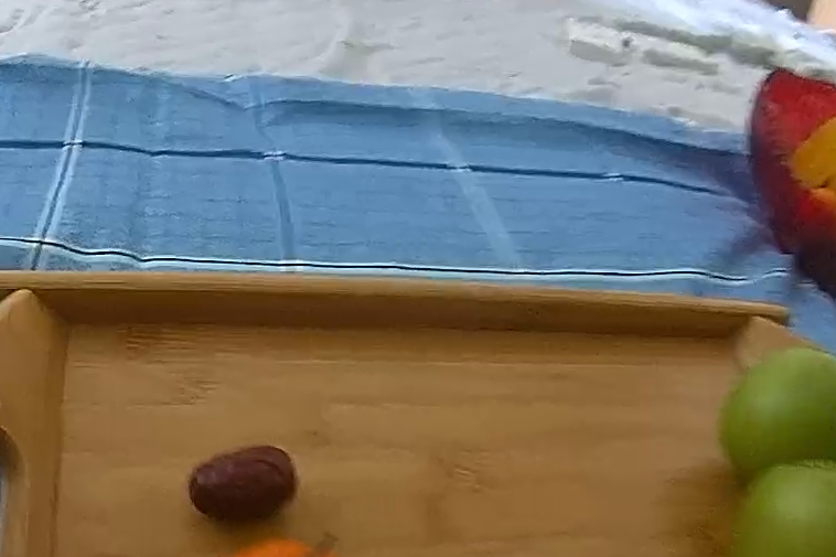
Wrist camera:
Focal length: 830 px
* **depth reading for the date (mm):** 230
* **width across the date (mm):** 31
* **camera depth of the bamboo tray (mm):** 315
